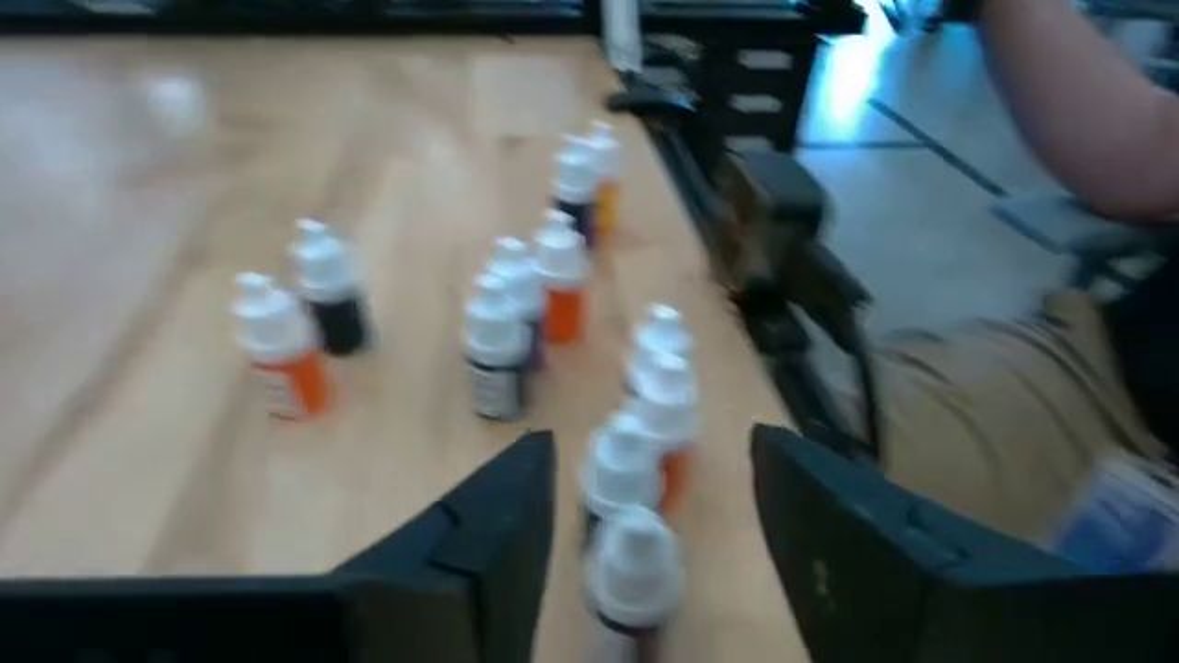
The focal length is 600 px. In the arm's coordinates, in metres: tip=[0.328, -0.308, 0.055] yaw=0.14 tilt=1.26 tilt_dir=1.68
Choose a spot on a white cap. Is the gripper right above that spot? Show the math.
White cap: pixel (277, 337)
Going straight down, the gripper lands at: (623, 561)
Error right in the picture ≈ -0.107 m
Error up in the picture ≈ 0.074 m
Picture right, in the arm's axes = (cos(yaw), sin(yaw)) = (cos(0.14), sin(0.14)) = (0.990, 0.140)
Picture up, in the arm's axes = (-sin(yaw), cos(yaw)) = (-0.140, 0.990)
Move = error right * picture right + error up * picture up = -0.107 * (0.990, 0.140) + 0.074 * (-0.140, 0.990) = (-0.116, 0.058) m
Goal = tip + move = (0.328, -0.308) + (-0.116, 0.058) = (0.212, -0.250) m
Distance to move = sqrt((-0.116)^2 + 0.058^2) = 0.130 m
Lined up (within 0.02 m)? 0.130 >= 0.02, so no
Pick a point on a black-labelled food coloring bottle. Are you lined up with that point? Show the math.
Black-labelled food coloring bottle: pixel (498, 330)
Going straight down, the gripper lands at: (623, 561)
Error right in the picture ≈ -0.038 m
Error up in the picture ≈ 0.076 m
Picture right, in the arm's axes = (cos(yaw), sin(yaw)) = (cos(0.14), sin(0.14)) = (0.990, 0.140)
Picture up, in the arm's axes = (-sin(yaw), cos(yaw)) = (-0.140, 0.990)
Move = error right * picture right + error up * picture up = -0.038 * (0.990, 0.140) + 0.076 * (-0.140, 0.990) = (-0.048, 0.070) m
Goal = tip + move = (0.328, -0.308) + (-0.048, 0.070) = (0.280, -0.238) m
Distance to move = sqrt((-0.048)^2 + 0.070^2) = 0.085 m
Lined up (within 0.02 m)? 0.085 >= 0.02, so no
